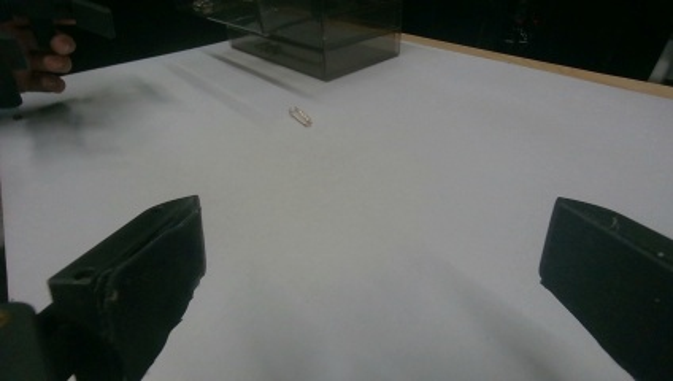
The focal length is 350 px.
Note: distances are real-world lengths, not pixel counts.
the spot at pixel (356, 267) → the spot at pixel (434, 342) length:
54 millimeters
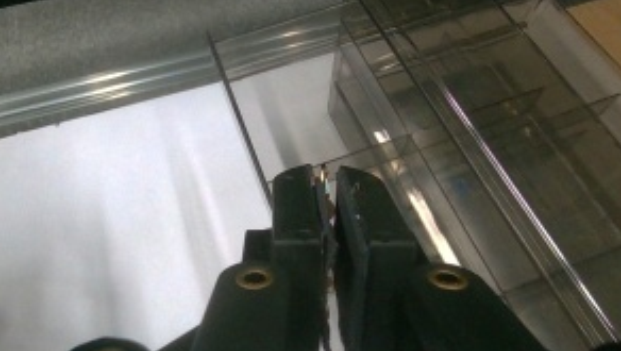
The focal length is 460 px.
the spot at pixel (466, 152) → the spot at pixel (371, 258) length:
121 millimeters
